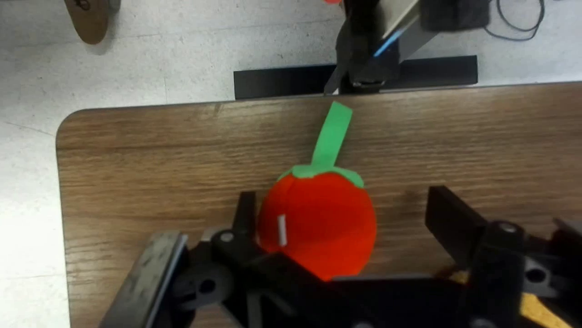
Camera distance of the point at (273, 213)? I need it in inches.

It's roughly 6.2 in from the lens.

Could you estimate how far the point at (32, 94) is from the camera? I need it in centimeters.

I'd estimate 84.8 cm.

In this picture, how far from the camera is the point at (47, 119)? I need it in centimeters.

85.2 cm, roughly.

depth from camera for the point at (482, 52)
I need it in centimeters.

Close to 80.6 cm.

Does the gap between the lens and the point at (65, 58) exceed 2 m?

No.

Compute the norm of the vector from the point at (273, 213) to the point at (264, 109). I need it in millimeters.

Roughly 54 mm in a straight line.

